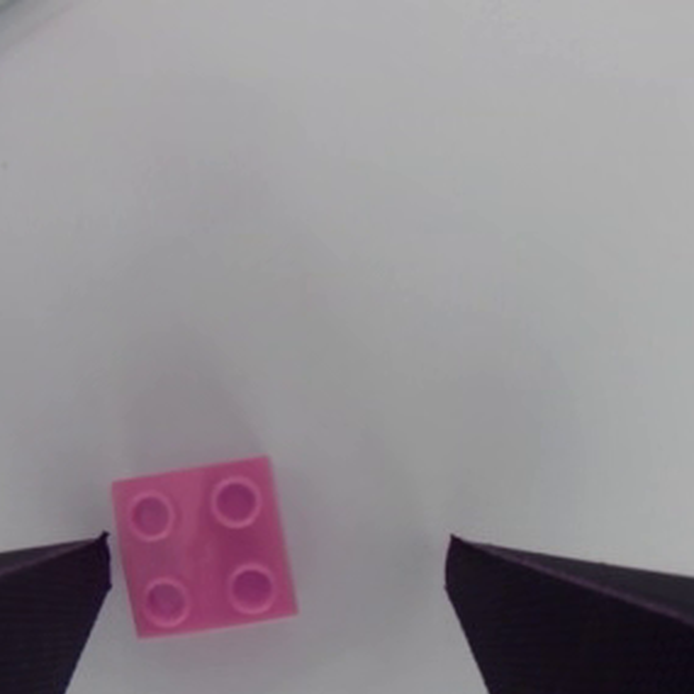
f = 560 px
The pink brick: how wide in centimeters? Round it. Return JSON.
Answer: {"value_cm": 3}
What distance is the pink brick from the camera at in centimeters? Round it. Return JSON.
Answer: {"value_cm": 10}
